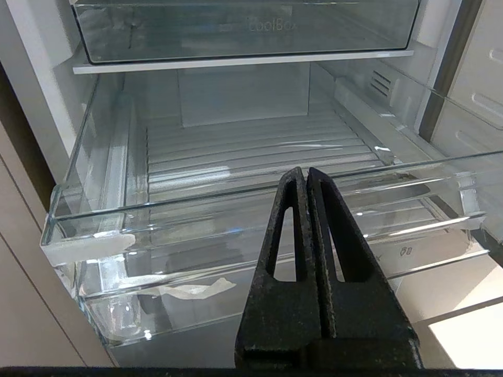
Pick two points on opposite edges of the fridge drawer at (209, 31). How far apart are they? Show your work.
Real size ≈ 41.5 cm
Edge pixels: (80, 31), (411, 31)
Apparent size = 411 − 80 = 331 px
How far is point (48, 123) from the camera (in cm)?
39.0
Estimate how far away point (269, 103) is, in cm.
57.6
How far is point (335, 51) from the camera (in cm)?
45.3
